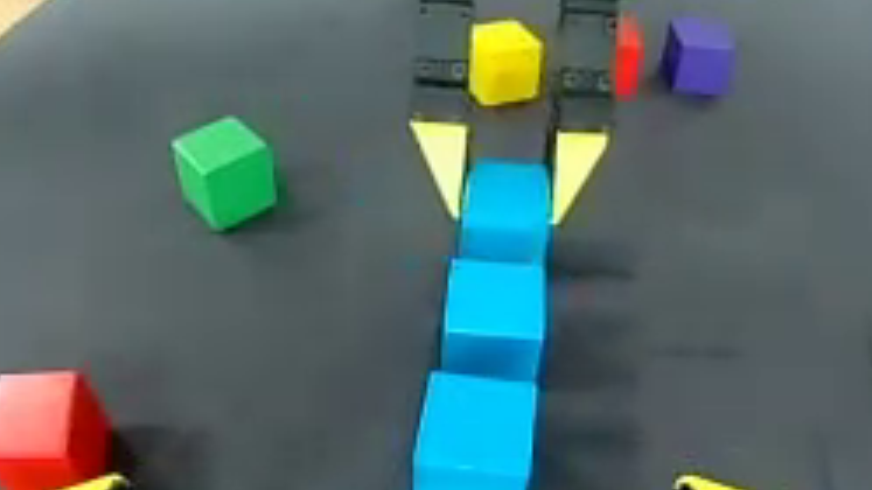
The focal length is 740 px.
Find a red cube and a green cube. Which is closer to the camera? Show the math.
Red cube: at (43, 446), depth ~ 17.7 cm
Green cube: at (222, 159), depth ~ 27.9 cm
Depths: 17.7 < 27.9
Closer: red cube
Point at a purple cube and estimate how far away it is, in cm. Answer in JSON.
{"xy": [698, 54], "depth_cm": 35.9}
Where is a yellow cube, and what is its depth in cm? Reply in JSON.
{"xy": [502, 47], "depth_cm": 35.1}
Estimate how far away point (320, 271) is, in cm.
27.3
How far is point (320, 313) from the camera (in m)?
0.258
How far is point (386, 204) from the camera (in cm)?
30.2
